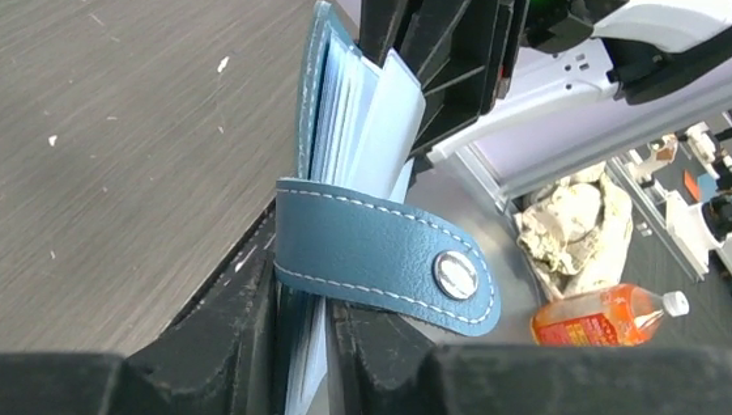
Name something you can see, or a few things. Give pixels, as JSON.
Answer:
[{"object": "pale inner leaves", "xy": [367, 123]}]

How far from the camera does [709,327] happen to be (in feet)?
12.837

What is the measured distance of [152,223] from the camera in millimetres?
518

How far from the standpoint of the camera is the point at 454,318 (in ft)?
0.370

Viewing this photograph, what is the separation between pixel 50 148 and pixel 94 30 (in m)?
0.146

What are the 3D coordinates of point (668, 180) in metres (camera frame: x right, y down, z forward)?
(0.736, -0.069, 1.459)

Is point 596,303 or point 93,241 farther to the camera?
point 596,303

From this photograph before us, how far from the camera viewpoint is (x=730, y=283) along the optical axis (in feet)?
14.619

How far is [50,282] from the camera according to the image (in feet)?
1.432

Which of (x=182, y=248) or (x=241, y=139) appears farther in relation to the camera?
(x=241, y=139)

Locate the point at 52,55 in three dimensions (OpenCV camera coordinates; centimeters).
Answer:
(-29.7, -14.4, 50.2)

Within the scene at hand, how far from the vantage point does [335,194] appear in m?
0.118

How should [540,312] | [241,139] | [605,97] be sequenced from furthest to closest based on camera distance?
[540,312] > [241,139] > [605,97]

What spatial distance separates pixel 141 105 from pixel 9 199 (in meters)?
0.167

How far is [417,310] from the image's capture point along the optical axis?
0.363ft

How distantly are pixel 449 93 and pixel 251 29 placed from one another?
0.520 metres

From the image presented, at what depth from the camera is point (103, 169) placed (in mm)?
501

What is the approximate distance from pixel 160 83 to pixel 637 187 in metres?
1.160
